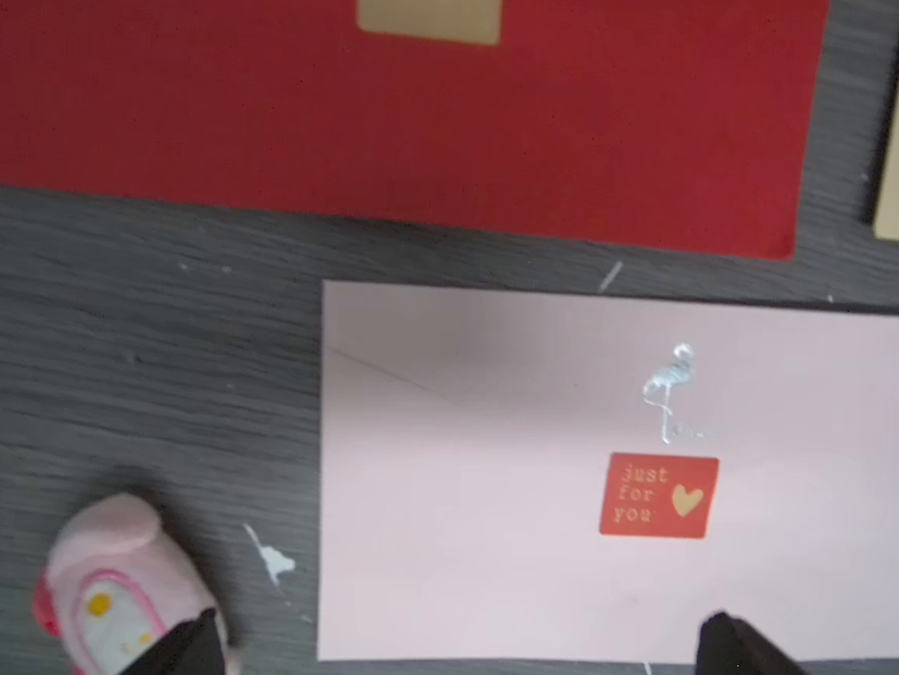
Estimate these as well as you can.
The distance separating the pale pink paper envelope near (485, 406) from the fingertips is seven centimetres.
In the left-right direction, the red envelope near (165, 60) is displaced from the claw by seven centimetres left.
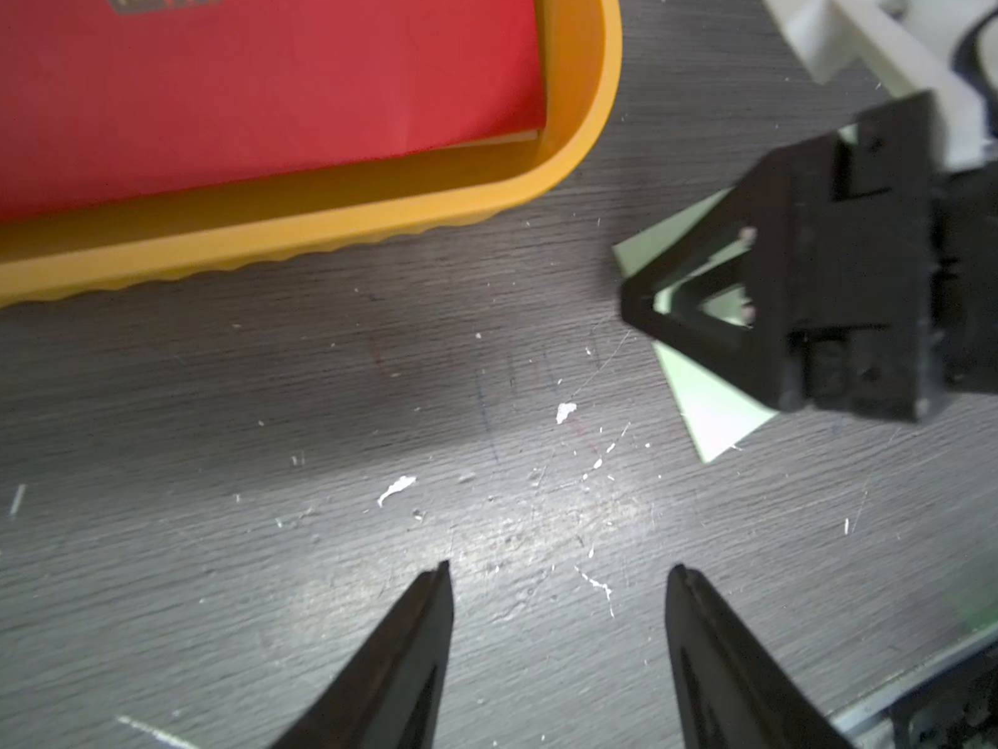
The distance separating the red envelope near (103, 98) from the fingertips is twenty centimetres.
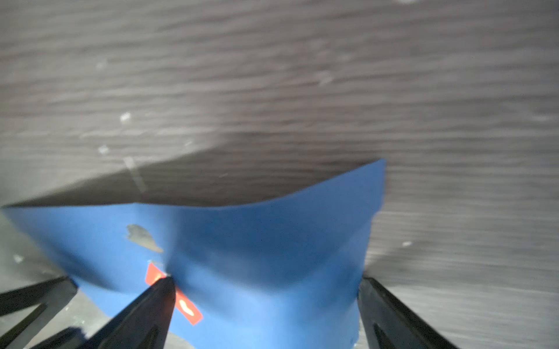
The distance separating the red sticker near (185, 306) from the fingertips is six centimetres.
